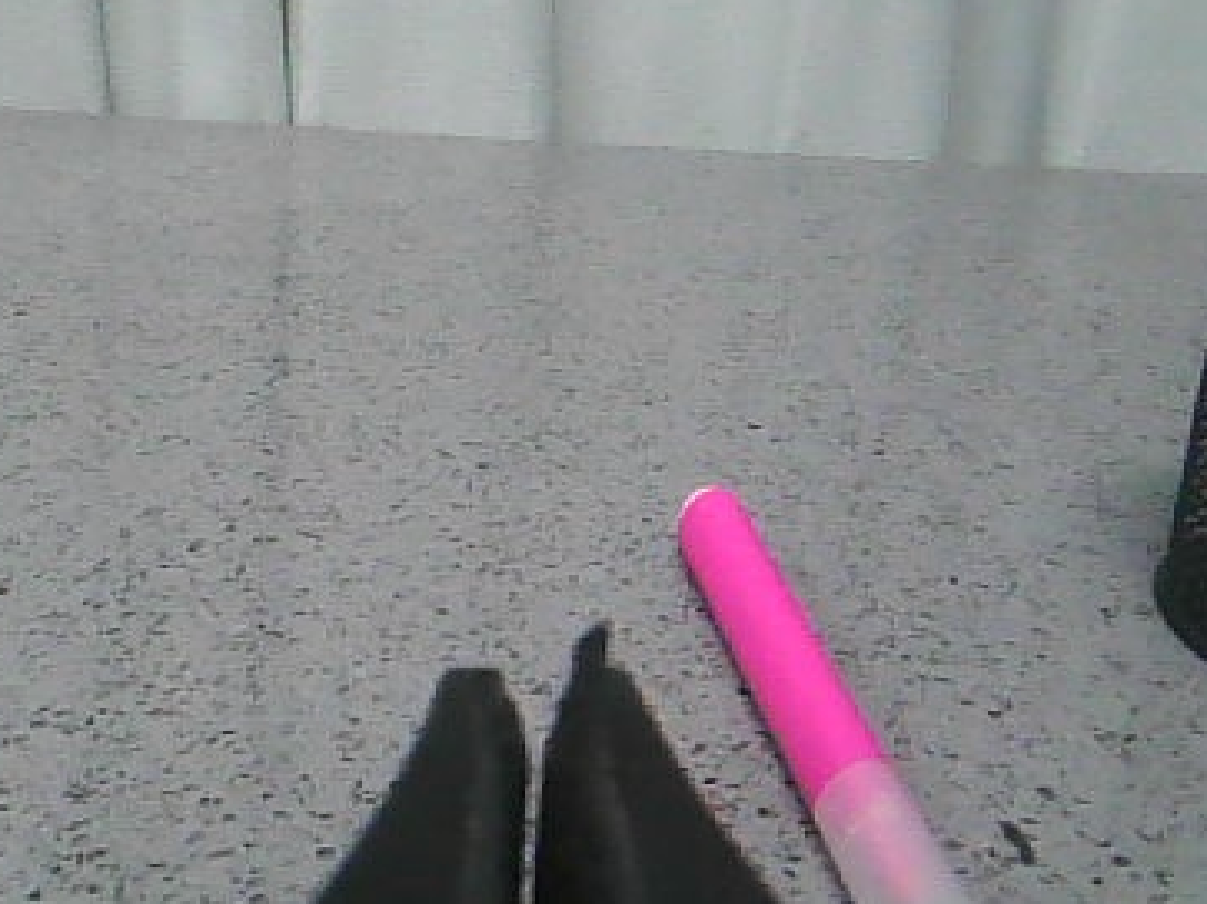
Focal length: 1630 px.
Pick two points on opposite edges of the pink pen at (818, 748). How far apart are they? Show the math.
Actual size ~ 1.4 cm
Edge pixels: (790, 764), (866, 723)
Apparent size = sqrt((866 - 790)**2 + (764 - 723)**2) = 86 px
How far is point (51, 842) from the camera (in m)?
0.25
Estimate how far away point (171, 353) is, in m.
0.43
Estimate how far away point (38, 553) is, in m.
0.33
